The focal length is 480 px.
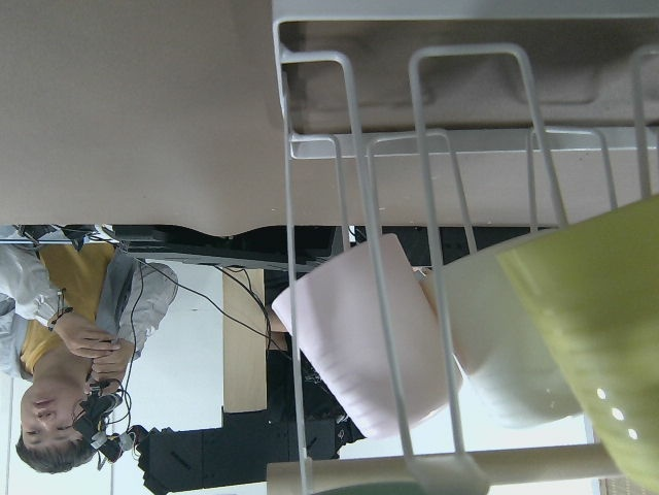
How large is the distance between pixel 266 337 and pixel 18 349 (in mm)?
644

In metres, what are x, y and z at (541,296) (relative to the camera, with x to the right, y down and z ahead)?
(0.064, 0.014, 0.145)

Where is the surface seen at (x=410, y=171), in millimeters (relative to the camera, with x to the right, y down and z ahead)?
(60, -58, 356)

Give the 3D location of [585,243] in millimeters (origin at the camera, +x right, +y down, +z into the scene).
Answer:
(71, -2, 132)

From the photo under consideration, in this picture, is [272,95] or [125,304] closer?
[272,95]

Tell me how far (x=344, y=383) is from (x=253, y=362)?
2.997 ft

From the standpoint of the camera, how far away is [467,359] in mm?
231

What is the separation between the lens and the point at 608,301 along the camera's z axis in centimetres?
13.2

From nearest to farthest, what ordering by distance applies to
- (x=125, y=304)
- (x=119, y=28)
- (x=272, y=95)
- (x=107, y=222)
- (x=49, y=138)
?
(x=119, y=28)
(x=272, y=95)
(x=49, y=138)
(x=107, y=222)
(x=125, y=304)

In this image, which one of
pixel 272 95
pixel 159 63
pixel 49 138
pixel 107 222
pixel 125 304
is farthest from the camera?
pixel 125 304

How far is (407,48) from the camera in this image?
19.2 centimetres

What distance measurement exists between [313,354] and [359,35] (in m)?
0.137

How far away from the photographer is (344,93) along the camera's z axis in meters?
0.229

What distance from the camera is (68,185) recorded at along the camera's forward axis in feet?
1.154

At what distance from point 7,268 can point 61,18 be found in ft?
4.011

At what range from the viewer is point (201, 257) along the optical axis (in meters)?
0.551

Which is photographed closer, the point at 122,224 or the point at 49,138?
the point at 49,138

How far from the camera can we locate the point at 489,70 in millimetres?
211

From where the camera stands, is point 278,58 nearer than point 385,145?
Yes

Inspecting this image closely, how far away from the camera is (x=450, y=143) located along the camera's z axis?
0.902 feet

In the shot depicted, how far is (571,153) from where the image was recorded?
327mm

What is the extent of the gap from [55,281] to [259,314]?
0.586 meters

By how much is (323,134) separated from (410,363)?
13.2 centimetres
